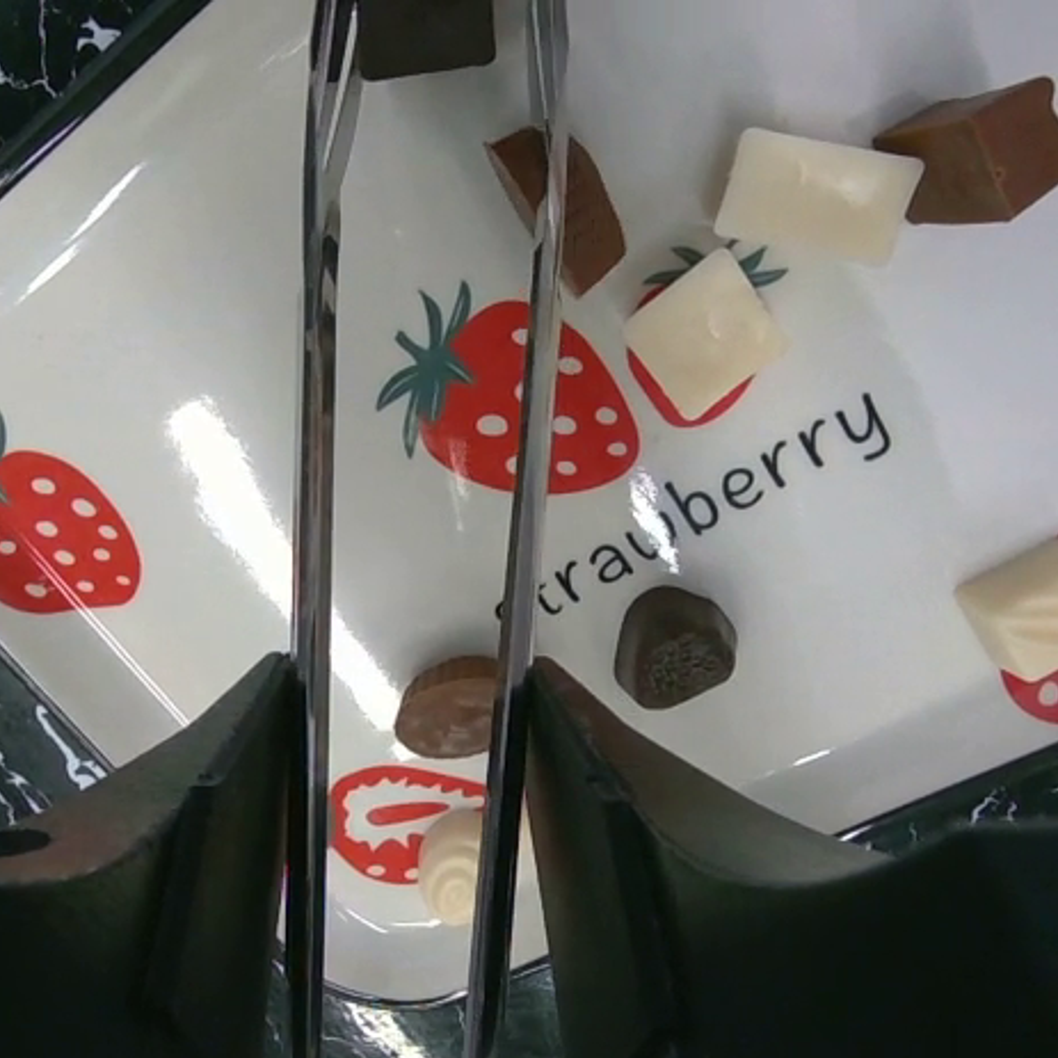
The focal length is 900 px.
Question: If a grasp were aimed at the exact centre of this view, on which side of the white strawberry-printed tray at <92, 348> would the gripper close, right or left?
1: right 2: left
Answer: 1

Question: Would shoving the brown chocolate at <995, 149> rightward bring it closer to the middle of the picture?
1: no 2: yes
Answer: 1

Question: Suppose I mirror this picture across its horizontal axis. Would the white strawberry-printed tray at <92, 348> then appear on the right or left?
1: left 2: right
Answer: 1

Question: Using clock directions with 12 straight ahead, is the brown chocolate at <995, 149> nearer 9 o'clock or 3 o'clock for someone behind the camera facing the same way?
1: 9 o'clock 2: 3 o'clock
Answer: 2

